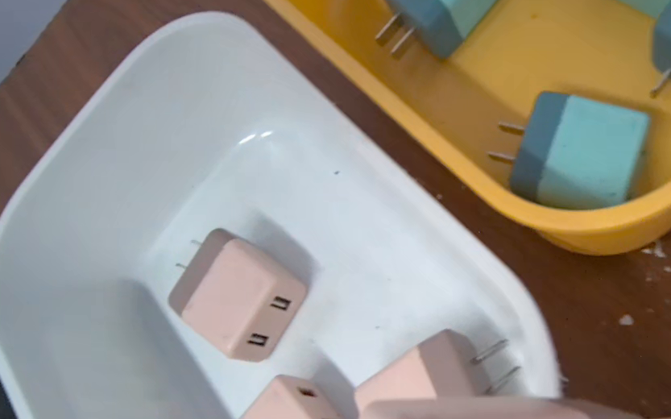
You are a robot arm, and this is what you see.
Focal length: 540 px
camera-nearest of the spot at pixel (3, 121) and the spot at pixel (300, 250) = spot at pixel (300, 250)
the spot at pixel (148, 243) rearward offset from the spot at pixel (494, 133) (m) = 0.070
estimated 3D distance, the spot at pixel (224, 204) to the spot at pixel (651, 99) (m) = 0.221
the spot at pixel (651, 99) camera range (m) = 0.217
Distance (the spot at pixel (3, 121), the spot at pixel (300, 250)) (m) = 0.284
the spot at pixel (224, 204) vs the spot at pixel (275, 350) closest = spot at pixel (275, 350)
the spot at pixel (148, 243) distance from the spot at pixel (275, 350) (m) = 0.096
